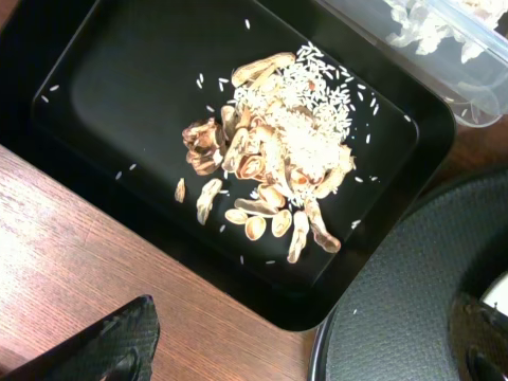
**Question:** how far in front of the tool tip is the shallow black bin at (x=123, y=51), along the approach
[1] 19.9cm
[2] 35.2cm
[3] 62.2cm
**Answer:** [1]

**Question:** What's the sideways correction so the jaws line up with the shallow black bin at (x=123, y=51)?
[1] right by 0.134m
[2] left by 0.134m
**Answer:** [2]

